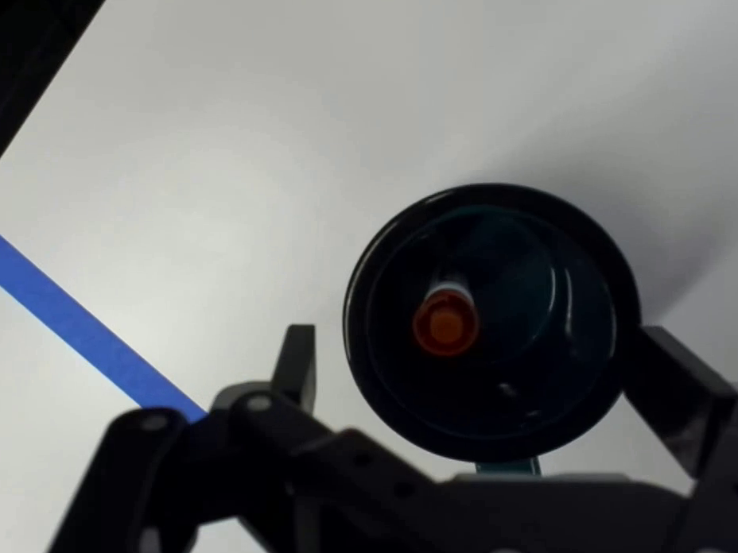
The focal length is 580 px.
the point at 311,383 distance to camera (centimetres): 14
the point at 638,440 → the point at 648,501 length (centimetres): 24
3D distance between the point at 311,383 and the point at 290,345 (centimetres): 1
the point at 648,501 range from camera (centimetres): 9
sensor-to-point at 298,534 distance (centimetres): 10
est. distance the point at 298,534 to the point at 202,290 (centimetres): 23
